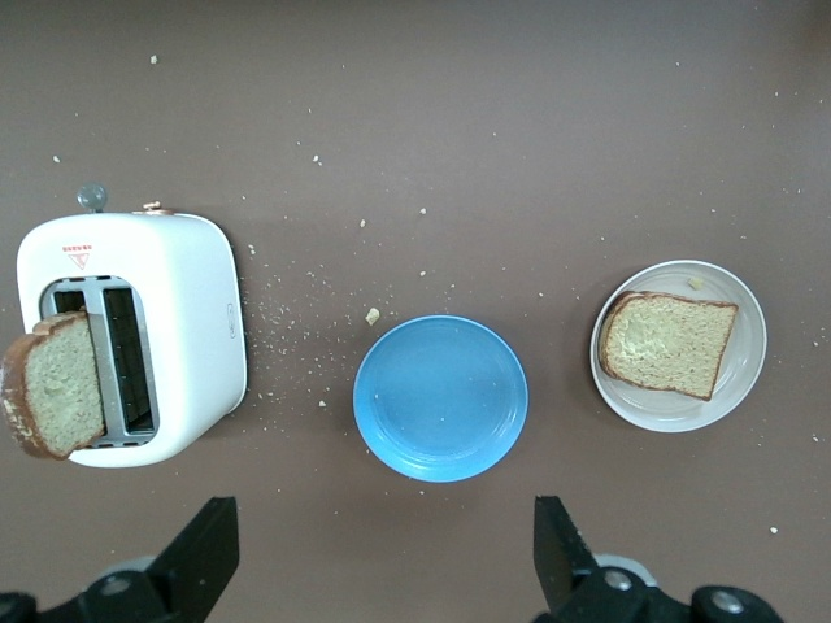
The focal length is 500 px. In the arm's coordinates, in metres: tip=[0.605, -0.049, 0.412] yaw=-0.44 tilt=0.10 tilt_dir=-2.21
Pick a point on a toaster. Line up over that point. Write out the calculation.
Toaster: at (151, 273)
Where the gripper would land: (418, 302)
Error right in the image ≈ -0.214 m
Error up in the image ≈ 0.056 m
Image right, in the arm's axes = (cos(yaw), sin(yaw)) = (cos(-0.44), sin(-0.44)) = (0.905, -0.426)
Image up, in the arm's axes = (-sin(yaw), cos(yaw)) = (0.426, 0.905)
Move = error right × image right + error up × image up = -0.214 × (0.905, -0.426) + 0.056 × (0.426, 0.905) = (-0.170, 0.142) m
Target = tip + move = (0.605, -0.049) + (-0.170, 0.142) = (0.435, 0.093) m
Distance to move = √((-0.170)² + 0.142²) = 0.222 m
Lined up to begin with (within 0.02 m)? 0.222 ≥ 0.02, so no
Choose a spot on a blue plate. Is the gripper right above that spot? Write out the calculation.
Blue plate: at (439, 401)
Where the gripper would land: (418, 302)
Error right in the image ≈ 0.022 m
Error up in the image ≈ -0.115 m
Image right, in the arm's axes = (cos(yaw), sin(yaw)) = (cos(-0.44), sin(-0.44)) = (0.905, -0.426)
Image up, in the arm's axes = (-sin(yaw), cos(yaw)) = (0.426, 0.905)
Move = error right × image right + error up × image up = 0.022 × (0.905, -0.426) + (-0.115) × (0.426, 0.905) = (-0.029, -0.113) m
Target = tip + move = (0.605, -0.049) + (-0.029, -0.113) = (0.576, -0.162) m
Distance to move = √((-0.029)² + (-0.113)²) = 0.117 m
Lined up (within 0.02 m)? 0.117 ≥ 0.02, so no
